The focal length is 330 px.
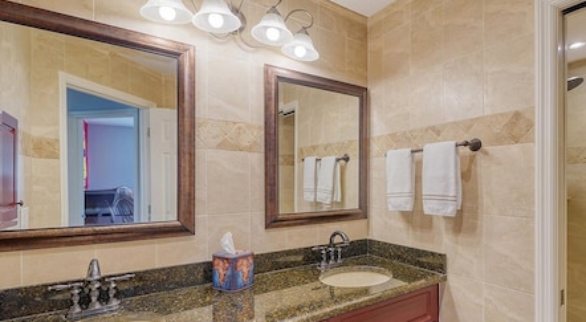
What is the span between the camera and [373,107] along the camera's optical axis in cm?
203

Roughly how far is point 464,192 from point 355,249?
2.51 feet

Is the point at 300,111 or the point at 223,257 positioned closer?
the point at 223,257

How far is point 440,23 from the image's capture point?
5.26 ft

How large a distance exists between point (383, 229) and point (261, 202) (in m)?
0.77

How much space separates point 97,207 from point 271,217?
0.73 meters

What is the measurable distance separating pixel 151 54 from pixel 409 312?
5.28ft

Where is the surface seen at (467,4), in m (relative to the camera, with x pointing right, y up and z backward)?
(0.83, 0.74, -1.47)

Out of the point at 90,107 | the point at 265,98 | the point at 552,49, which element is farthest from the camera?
the point at 265,98

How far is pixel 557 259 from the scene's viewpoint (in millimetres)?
1136

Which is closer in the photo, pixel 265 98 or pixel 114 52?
pixel 114 52

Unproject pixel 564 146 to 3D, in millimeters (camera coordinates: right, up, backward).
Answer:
(1079, 59, -1177)

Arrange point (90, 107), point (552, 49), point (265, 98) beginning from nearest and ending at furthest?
1. point (552, 49)
2. point (90, 107)
3. point (265, 98)

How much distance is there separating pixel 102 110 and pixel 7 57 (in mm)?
310

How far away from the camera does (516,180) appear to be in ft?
4.12

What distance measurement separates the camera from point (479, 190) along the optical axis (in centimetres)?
140

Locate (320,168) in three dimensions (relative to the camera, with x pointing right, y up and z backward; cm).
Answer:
(17, -5, -191)

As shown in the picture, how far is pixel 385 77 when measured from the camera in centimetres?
195

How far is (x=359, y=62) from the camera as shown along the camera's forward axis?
6.74 ft

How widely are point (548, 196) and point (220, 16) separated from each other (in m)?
1.53

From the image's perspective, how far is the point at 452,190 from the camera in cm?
142

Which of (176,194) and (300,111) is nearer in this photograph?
(176,194)

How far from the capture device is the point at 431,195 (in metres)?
1.51
